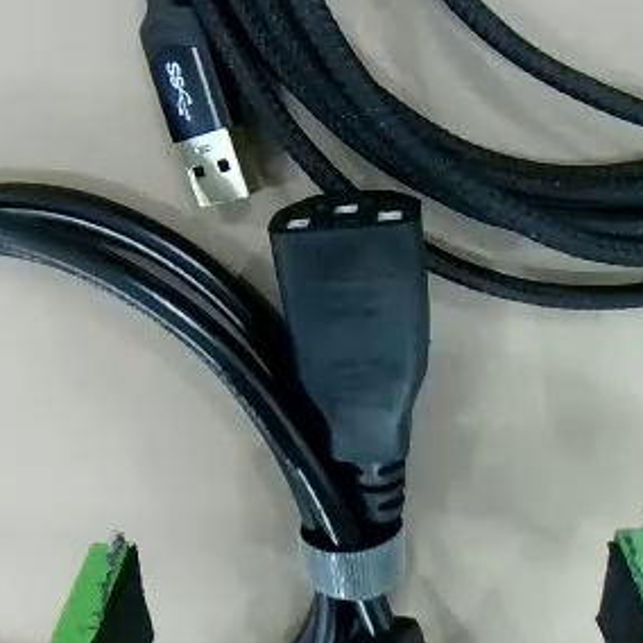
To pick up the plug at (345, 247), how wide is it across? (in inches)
0.8 inches.
